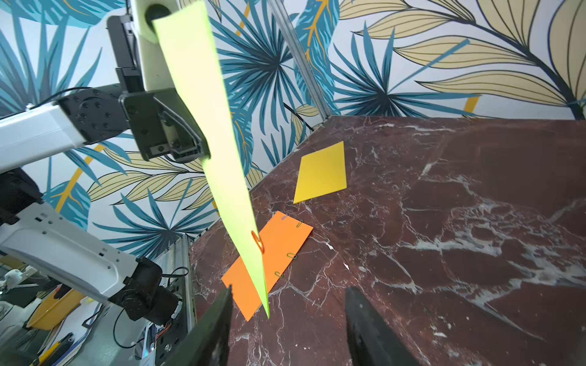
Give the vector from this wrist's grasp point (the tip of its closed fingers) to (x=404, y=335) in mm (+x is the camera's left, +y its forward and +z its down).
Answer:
(-145, 161, 130)

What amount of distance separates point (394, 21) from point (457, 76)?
181 mm

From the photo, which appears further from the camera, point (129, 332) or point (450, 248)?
point (129, 332)

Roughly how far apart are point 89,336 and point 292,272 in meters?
0.673

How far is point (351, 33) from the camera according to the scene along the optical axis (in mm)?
574

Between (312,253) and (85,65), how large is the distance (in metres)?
0.726

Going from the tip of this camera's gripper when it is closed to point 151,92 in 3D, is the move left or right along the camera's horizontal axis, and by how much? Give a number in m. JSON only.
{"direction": "left", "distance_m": 0.130}

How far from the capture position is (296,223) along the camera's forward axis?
0.497 meters

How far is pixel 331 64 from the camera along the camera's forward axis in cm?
70.3

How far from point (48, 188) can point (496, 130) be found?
1.082 metres

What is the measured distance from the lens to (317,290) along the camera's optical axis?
14.05 inches

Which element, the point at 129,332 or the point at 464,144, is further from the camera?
the point at 129,332

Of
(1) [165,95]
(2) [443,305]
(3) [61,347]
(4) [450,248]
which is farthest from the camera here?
(3) [61,347]

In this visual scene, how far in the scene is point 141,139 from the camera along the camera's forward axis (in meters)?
0.210

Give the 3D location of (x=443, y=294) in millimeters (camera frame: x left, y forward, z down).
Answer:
(-200, 264, 137)

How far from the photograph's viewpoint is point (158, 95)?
19.1 cm

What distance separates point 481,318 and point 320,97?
30.84 inches

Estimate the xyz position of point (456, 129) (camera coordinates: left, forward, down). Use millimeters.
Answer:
(-365, 445, -103)

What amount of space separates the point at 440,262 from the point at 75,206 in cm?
90.1

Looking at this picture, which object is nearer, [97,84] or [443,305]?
[443,305]

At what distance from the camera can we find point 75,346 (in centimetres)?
59.9

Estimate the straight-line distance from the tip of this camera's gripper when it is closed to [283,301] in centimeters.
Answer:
31.9

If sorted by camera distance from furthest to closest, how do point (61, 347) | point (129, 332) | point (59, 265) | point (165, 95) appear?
point (61, 347) > point (129, 332) > point (59, 265) > point (165, 95)

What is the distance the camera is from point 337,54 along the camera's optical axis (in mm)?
658

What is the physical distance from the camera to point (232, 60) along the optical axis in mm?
698

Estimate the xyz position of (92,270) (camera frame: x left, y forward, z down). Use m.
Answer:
(0.355, 0.372, 0.152)

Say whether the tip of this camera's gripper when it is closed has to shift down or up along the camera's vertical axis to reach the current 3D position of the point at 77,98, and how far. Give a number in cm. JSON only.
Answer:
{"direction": "up", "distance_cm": 14.3}
